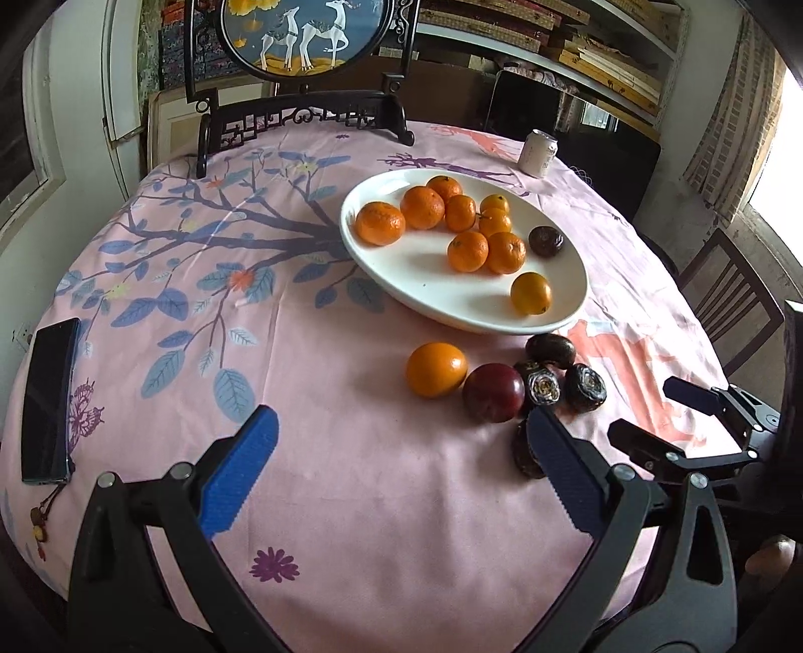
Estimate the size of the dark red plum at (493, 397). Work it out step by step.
Real size ≈ 3.9 cm
Endpoints: (493, 362), (493, 423)
Size in pixels = 423 - 362 = 61 px
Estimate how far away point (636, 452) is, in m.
0.118
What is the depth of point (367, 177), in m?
0.383
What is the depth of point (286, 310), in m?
0.229
